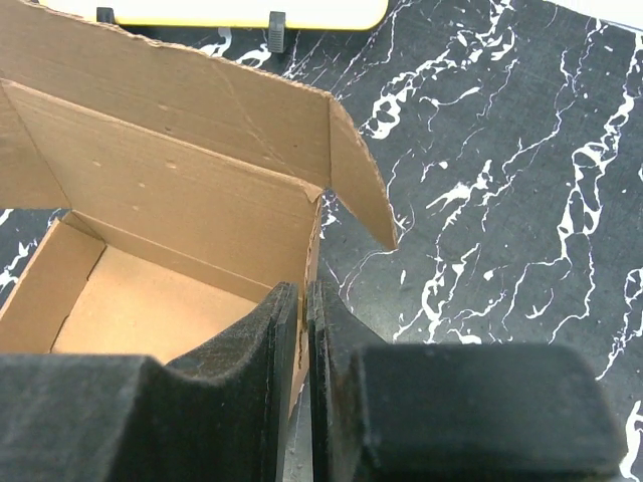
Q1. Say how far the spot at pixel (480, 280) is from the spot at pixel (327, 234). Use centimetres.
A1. 11.3 cm.

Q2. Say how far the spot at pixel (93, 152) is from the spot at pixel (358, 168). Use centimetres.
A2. 14.3 cm.

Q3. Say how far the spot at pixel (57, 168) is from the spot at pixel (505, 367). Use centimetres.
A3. 25.8 cm.

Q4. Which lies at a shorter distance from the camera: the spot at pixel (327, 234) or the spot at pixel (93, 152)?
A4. The spot at pixel (93, 152).

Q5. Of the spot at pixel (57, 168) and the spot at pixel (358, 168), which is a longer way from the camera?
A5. The spot at pixel (57, 168).

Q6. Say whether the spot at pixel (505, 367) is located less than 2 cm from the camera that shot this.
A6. No.

